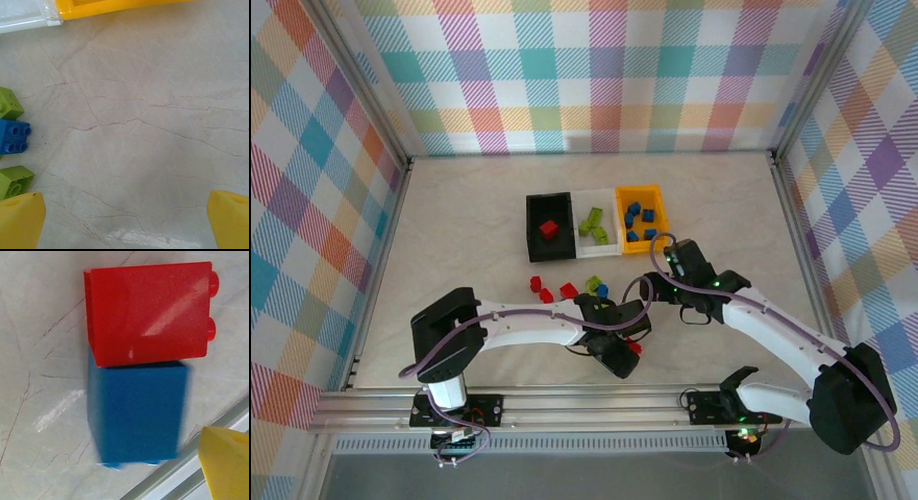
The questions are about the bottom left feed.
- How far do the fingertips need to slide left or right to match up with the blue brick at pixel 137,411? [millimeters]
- Right 15 mm.
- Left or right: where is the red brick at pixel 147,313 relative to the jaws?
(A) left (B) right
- (B) right
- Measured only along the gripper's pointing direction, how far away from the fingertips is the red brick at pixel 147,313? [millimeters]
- 9 mm.
